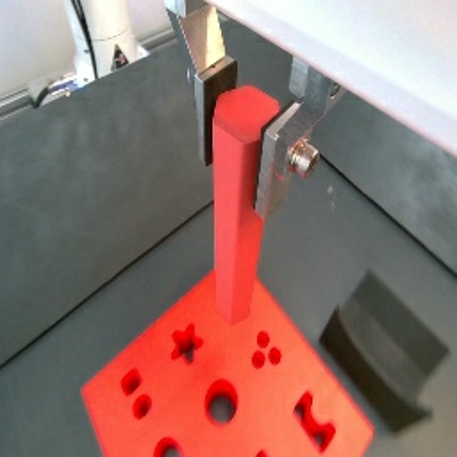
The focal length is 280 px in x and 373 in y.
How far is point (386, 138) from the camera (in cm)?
49.5
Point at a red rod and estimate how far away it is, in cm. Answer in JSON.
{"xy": [232, 215], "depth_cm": 15.6}
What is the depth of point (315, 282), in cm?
43.4
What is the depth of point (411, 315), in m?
0.369
